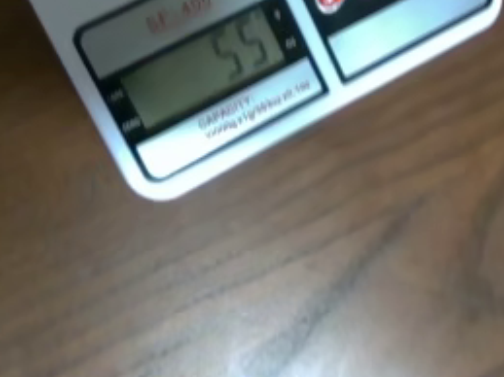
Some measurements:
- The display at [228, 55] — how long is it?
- approximately 2.0 inches
